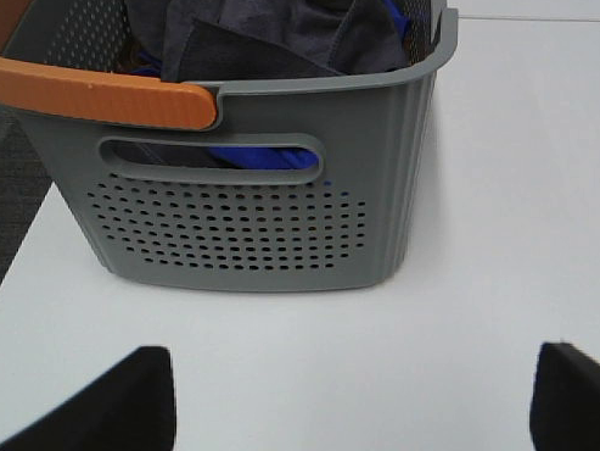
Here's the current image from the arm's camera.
How far are the fingers' ends from the grey perforated basket @ column 259, row 207 (cm)? A rough figure will do.
Around 25 cm to the grey perforated basket @ column 259, row 207.

For the orange handle @ column 82, row 85, give the up-or-down offset from the gripper's boresight in the wrist image. [cm] A rough figure will do.
3 cm up.

What offset, measured in the gripper's frame, separates the fingertips from the dark charcoal-grey towel @ column 272, row 18 (cm)? A rough figure will do.
The move is 6 cm to the left, 6 cm up and 43 cm forward.

What is the depth gap between the gripper fingertips and the blue cloth @ column 259, row 160, along the approach direction only (cm)? A rough figure will do.
32 cm.

Relative to the hand, does the orange handle @ column 82, row 85 fall on the left or right?
Going by the photo, left.

Within 3 cm, is the end effector aimed at the blue cloth @ column 259, row 160? Write 1 for yes and 0 for no.
0

Report the distance the orange handle @ column 82, row 85 lies ahead of the fingertips along the gripper's heading. [cm] A rough figure will do.
About 19 cm along the axis.

